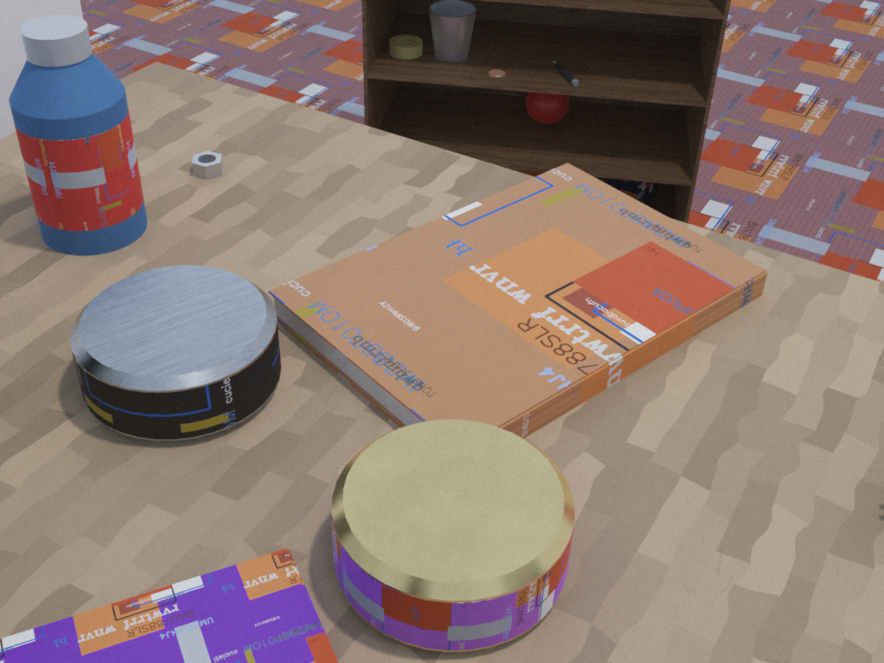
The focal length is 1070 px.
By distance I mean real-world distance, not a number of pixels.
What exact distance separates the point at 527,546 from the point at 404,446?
63mm

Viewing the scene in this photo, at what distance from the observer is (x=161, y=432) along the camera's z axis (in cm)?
43.0

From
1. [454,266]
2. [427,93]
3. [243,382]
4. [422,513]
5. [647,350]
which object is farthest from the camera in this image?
[427,93]

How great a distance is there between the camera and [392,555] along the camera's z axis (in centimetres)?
34.9

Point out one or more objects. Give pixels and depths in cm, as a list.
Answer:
- can (451, 535): 35.6 cm
- nut (207, 165): 60.2 cm

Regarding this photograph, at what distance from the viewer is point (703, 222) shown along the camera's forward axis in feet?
6.88

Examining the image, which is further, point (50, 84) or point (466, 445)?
point (50, 84)

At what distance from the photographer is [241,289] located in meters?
0.46

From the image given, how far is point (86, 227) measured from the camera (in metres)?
0.53

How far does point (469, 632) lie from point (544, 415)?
0.394 feet

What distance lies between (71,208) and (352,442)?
0.20 meters

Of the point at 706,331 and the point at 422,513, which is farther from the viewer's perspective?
the point at 706,331

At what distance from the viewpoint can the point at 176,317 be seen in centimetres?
44.7

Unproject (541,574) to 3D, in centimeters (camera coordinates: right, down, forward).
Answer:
(3.3, 8.0, 35.0)

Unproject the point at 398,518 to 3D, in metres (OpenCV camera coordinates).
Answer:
(-0.015, 0.063, 0.362)

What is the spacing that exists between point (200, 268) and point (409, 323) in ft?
0.32

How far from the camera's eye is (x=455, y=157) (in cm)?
63.4

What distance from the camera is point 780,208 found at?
214.8cm
